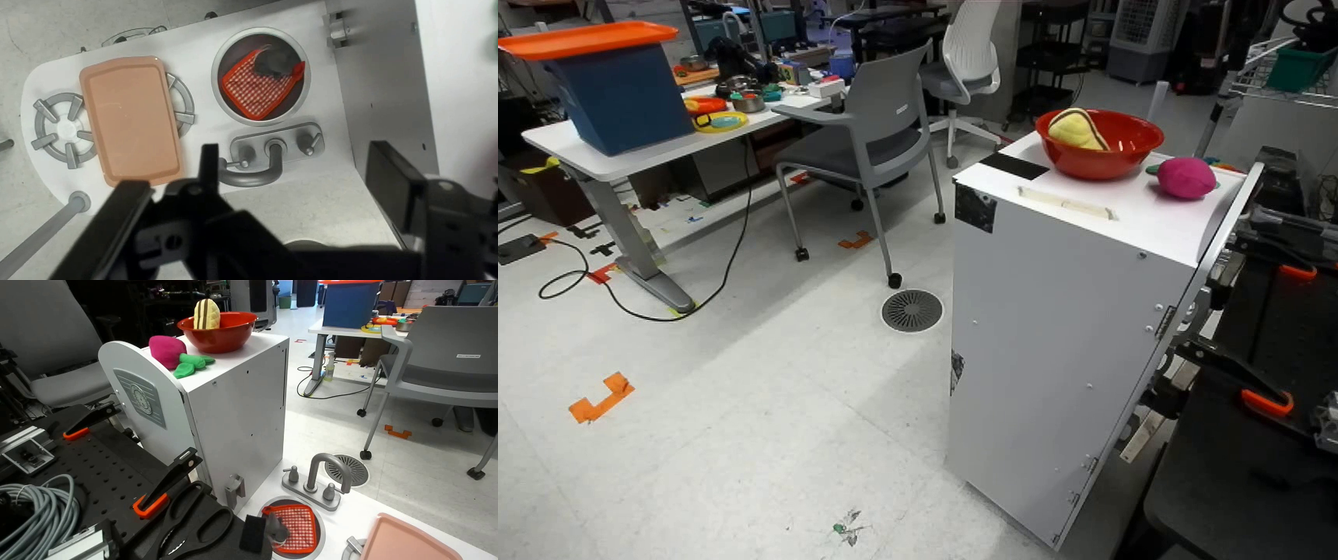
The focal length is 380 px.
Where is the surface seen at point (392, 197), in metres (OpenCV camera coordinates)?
(0.055, 0.022, 0.150)

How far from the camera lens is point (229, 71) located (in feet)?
2.068

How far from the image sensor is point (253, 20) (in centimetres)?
60.2

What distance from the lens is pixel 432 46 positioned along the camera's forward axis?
0.762 feet

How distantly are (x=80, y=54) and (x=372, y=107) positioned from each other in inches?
19.73

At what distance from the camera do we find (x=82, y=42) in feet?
3.626

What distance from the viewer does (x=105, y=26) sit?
108.4 centimetres

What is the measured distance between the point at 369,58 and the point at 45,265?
4.587ft

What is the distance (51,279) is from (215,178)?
0.199 ft

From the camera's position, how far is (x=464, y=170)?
0.253m

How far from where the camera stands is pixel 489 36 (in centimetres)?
22.8

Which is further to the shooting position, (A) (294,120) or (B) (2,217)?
(B) (2,217)

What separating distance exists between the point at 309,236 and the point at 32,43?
1042 millimetres

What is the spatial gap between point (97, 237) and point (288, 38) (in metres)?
0.550

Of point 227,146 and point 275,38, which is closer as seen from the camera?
point 275,38

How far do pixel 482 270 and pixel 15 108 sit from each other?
139.0 centimetres

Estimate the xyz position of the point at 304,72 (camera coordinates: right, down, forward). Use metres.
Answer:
(0.089, -0.110, 0.615)

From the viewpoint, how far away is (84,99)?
0.641m

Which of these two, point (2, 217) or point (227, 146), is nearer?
point (227, 146)

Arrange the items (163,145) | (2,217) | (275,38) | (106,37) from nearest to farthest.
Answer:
(275,38)
(163,145)
(106,37)
(2,217)

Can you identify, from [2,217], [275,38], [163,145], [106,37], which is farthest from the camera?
[2,217]

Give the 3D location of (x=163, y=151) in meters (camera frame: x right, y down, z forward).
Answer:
(-0.148, 0.019, 0.651)

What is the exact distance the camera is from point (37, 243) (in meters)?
0.573
